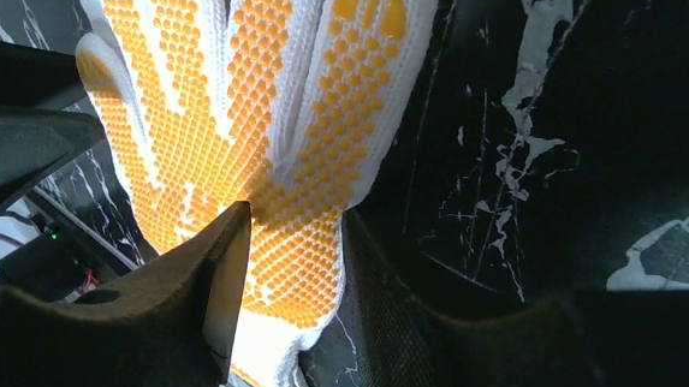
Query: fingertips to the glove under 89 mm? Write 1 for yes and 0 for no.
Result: 1
